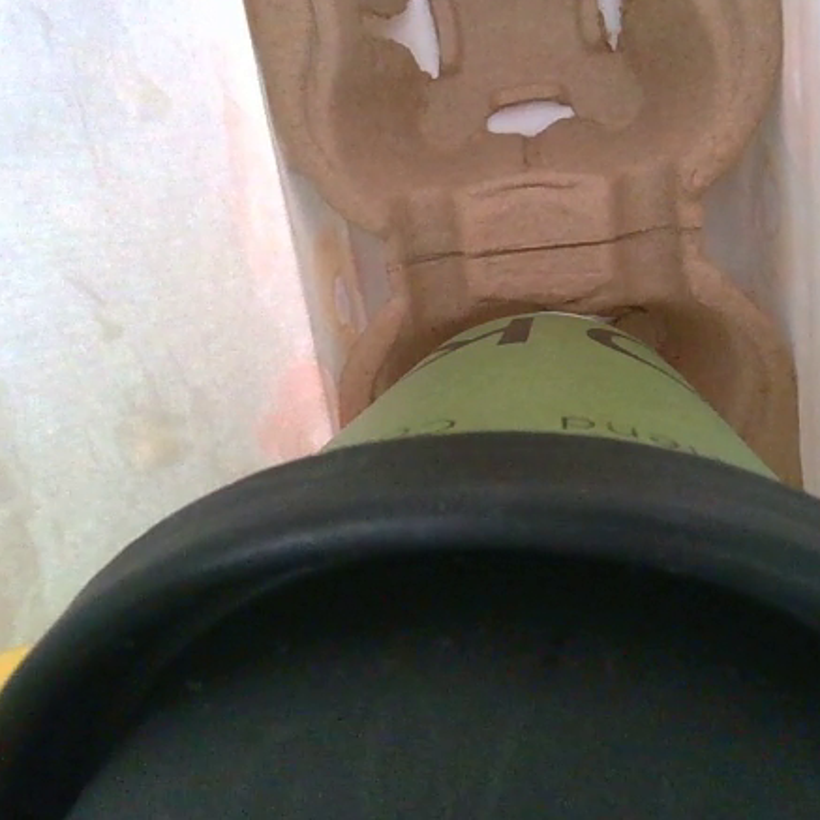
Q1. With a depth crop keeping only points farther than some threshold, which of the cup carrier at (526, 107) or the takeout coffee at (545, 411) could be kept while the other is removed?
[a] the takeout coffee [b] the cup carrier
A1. b

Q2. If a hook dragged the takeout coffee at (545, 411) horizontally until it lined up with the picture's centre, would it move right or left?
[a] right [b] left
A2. b

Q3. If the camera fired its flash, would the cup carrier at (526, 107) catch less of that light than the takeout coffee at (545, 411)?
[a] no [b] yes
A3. b

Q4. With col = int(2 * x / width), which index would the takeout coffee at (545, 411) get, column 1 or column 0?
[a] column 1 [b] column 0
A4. a

